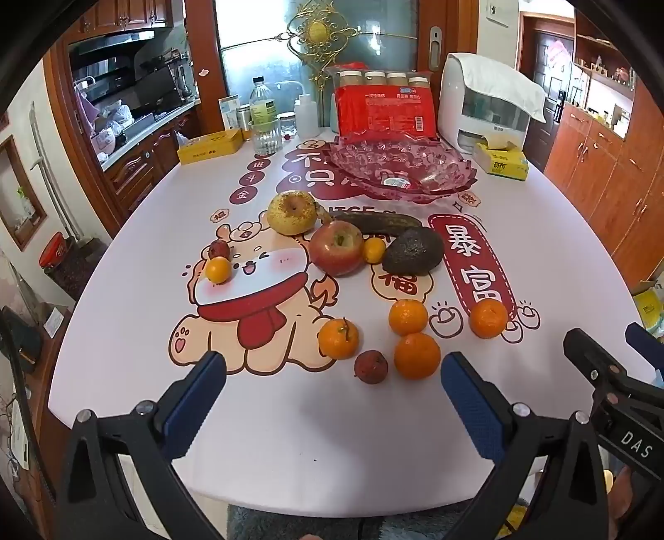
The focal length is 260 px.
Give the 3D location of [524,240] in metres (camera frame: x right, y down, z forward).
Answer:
(0.344, -0.073, 0.353)

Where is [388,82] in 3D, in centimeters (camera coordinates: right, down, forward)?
(14.9, -51.5, 50.0)

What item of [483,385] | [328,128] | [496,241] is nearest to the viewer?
[483,385]

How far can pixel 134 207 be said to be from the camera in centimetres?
113.5

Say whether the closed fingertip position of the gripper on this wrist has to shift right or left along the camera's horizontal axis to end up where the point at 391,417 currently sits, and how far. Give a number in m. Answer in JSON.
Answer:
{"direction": "right", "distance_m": 0.057}

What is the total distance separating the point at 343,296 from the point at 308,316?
0.05 metres

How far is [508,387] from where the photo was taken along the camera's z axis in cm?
21.1

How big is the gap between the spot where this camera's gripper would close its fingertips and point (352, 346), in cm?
10.4

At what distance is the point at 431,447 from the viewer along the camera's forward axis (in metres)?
0.19

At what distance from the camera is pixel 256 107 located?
561 mm

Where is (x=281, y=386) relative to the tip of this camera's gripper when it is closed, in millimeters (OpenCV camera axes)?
(-48, 67, 101)

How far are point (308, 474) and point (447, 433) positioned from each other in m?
0.13

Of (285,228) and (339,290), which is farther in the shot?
(285,228)

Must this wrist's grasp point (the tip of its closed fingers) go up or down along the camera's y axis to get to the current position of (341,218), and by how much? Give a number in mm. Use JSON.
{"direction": "up", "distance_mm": 118}

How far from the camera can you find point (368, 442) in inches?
7.68

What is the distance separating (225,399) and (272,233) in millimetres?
242

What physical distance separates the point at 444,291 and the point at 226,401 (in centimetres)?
27.8

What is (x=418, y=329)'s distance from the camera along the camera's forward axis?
239mm

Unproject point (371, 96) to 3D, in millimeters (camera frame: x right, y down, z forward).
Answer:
(99, -450, 497)

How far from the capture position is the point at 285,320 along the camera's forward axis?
0.915 feet

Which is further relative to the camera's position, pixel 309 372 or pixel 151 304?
pixel 151 304

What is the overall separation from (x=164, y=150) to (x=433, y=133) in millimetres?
1712

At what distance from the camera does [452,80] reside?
1.481 ft

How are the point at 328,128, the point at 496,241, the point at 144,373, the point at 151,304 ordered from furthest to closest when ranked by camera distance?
the point at 328,128
the point at 496,241
the point at 151,304
the point at 144,373

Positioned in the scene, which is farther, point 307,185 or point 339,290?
point 307,185

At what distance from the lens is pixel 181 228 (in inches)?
15.66

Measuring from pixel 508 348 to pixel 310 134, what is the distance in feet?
2.21
